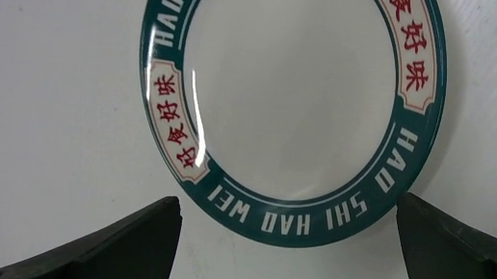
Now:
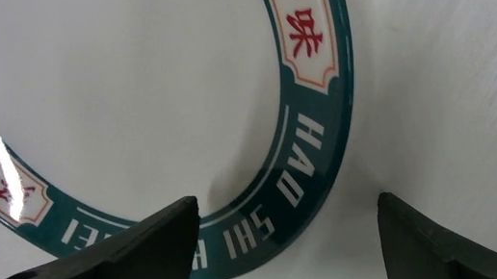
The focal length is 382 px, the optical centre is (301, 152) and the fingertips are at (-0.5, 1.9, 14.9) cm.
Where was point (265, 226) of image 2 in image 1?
[360, 207]
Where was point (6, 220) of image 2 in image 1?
[177, 175]
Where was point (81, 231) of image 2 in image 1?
[222, 194]
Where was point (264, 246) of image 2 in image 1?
[355, 222]
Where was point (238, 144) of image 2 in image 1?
[353, 146]
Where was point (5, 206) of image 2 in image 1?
[180, 166]
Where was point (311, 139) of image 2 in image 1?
[407, 145]
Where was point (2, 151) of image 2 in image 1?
[199, 128]
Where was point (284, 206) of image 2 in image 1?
[377, 192]
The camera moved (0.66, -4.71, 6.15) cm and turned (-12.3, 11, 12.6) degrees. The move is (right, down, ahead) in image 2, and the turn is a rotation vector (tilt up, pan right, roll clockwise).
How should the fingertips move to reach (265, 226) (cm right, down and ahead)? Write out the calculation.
Same point in image 1: (360, 207)
Lens distortion: small
Without the rotation = (360, 207) rotated by (12.3, -11, -12.6) degrees = (288, 119)
Disparity in y = 119 - 226 = -107 px
Pixels from centre = 119 - 152 = -33 px
Depth = (focal length * move down - pixels from centre * move ahead) / disparity = (382 * (-4.71) - (-33) * 6.15) / (-107) = (-1799.22 - (-202.95)) / (-107) = -1596.27 / (-107) = 14.9 cm
Right of the camera = (x - centre x) * depth / focal length = (265 - 301) * 14.9 / 382 = -1.4 cm
Down from the camera = (y - centre y) * depth / focal length = (226 - 152) * 14.9 / 382 = 2.9 cm
From the fingertips = (right, down, depth) - fingertips = (-1.4, 2.9, 14.9) - (-0.5, 1.9, 14.9) = (-0.9, 1.0, 0.0) cm
Between the fingers? yes
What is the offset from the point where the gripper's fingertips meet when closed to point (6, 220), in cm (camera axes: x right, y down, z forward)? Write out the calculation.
Same point in image 1: (177, 175)
Lens distortion: small
Without the rotation = (177, 175) rotated by (12.3, -11, -12.6) degrees = (89, 129)
Disparity in y = 129 - 220 = -91 px
Pixels from centre = 129 - 152 = -23 px
Depth = (focal length * move down - pixels from centre * move ahead) / disparity = (382 * (-4.71) - (-23) * 6.15) / (-91) = (-1799.22 - (-141.45)) / (-91) = -1657.77 / (-91) = 18.2 cm
Right of the camera ~ -14.3 cm
Down from the camera ~ 3.3 cm
From the fingertips = (right, down, depth) - fingertips = (-14.3, 3.3, 18.2) - (-0.5, 1.9, 14.9) = (-13.8, 1.4, 3.3) cm
Between the fingers? no
